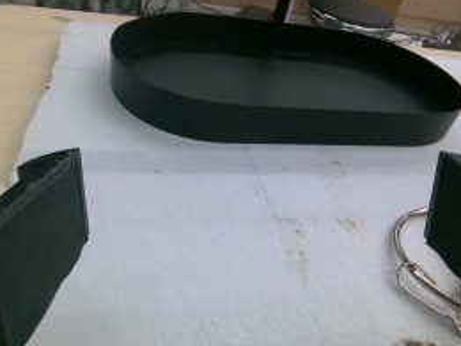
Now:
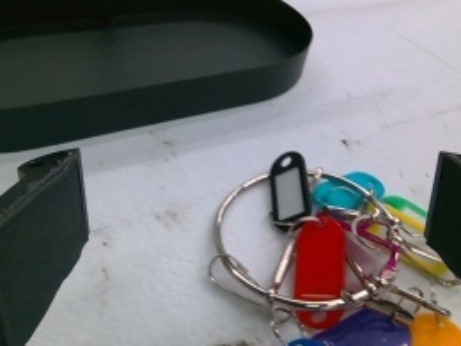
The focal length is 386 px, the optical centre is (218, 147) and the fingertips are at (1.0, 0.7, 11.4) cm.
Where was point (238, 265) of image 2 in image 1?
[426, 275]
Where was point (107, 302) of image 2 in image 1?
[307, 279]
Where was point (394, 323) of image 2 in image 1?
out of view
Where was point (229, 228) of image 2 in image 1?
[404, 244]
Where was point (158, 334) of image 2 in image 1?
[356, 316]
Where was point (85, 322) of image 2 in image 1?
[292, 290]
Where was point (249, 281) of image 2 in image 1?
[441, 291]
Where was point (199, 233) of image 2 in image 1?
[376, 243]
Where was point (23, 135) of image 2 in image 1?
[218, 129]
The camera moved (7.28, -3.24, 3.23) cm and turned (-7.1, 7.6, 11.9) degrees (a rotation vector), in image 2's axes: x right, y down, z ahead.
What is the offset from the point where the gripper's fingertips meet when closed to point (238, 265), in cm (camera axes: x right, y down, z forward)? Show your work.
Match in image 1: (426, 275)
Lens distortion: small
With the camera's turn undone = (426, 275) rotated by (7.1, -7.6, -11.9) degrees = (375, 182)
Shift in x = 375 - 238 = 137 px
Pixels from centre = 375 - 218 = 157 px
Depth = (focal length × move right - pixels from centre × move ahead) / shift = (386 × 7.28 - 157 × 3.23) / 137 = (2810.08 - 507.11) / 137 = 2302.97 / 137 = 16.8 cm
Right of the camera = (x - centre x) × depth / focal length = (238 - 218) × 16.8 / 386 = 0.9 cm
Down from the camera = (y - centre y) × depth / focal length = (265 - 147) × 16.8 / 386 = 5.1 cm
Offset = (right, down, depth) - fingertips = (0.9, 5.1, 16.8) - (1.0, 0.7, 11.4) = (-0.1, 4.4, 5.4) cm
Between the fingers? no
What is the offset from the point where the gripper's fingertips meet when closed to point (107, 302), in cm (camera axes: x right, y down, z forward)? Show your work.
Match in image 1: (307, 279)
Lens distortion: small
With the camera's turn undone = (307, 279) rotated by (7.1, -7.6, -11.9) degrees = (272, 211)
Shift in x = 272 - 107 = 165 px
Pixels from centre = 272 - 218 = 54 px
Depth = (focal length × move right - pixels from centre × move ahead) / shift = (386 × 7.28 - 54 × 3.23) / 165 = (2810.08 - 174.42) / 165 = 2635.66 / 165 = 16.0 cm
Right of the camera = (x - centre x) × depth / focal length = (107 - 218) × 16.0 / 386 = -4.6 cm
Down from the camera = (y - centre y) × depth / focal length = (302 - 147) × 16.0 / 386 = 6.4 cm
Offset = (right, down, depth) - fingertips = (-4.6, 6.4, 16.0) - (1.0, 0.7, 11.4) = (-5.6, 5.7, 4.6) cm
Between the fingers? no
